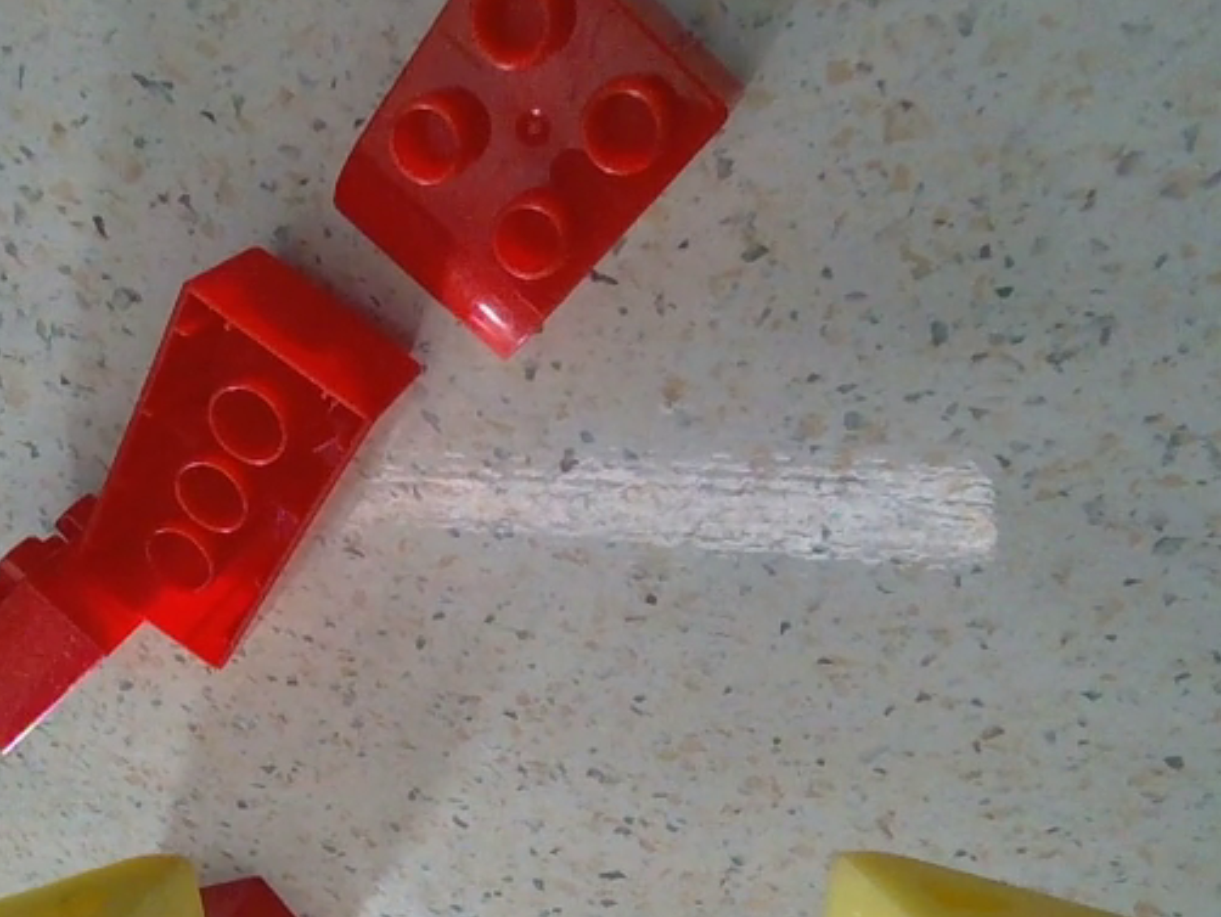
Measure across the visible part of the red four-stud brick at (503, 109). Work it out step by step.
Physical span ≈ 3.1 cm
Opposite edges: (425, 38), (631, 226)
Apparent span = sqrt((631 - 425)^2 + (226 - 38)^2) = 279 px
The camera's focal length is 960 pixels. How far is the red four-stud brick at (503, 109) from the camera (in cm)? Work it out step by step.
Depth = focal length * physical span / apparent span = 960 * 3.1 / 279 = 10.7 cm
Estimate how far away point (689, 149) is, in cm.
10.5
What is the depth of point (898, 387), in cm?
13.0
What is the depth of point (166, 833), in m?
0.243
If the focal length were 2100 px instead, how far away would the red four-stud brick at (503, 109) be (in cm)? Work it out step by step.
Depth = focal length * physical span / apparent span = 2100 * 3.1 / 279 = 23.3 cm
